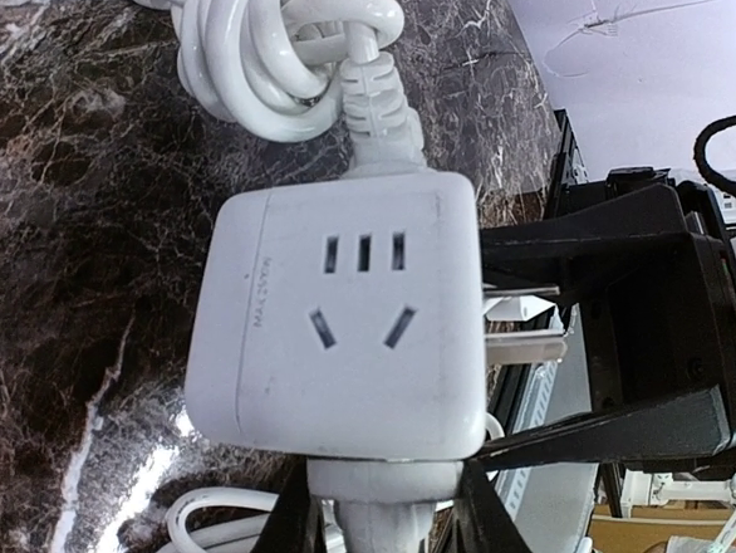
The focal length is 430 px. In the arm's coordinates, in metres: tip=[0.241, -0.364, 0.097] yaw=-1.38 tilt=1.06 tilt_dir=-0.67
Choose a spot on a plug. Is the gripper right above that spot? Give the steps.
Plug: at (339, 347)
Where the gripper would land: (220, 427)
Offset right in the picture ≈ -0.027 m (measured in the arm's xy plane; from this camera angle, the point appears right of the landing spot)
Offset up in the picture ≈ 0.034 m
Picture right, in the arm's axes = (cos(yaw), sin(yaw)) = (cos(-1.38), sin(-1.38)) = (0.190, -0.982)
Picture up, in the arm's axes = (-sin(yaw), cos(yaw)) = (0.982, 0.190)
Move = offset right × picture right + offset up × picture up = -0.027 × (0.190, -0.982) + 0.034 × (0.982, 0.190) = (0.028, 0.033) m
New position = tip + move = (0.241, -0.364) + (0.028, 0.033) = (0.269, -0.331) m
Length of the move = √(0.028² + 0.033²) = 0.043 m
Lined up (within 0.02 m)? 0.043 ≥ 0.02, so no
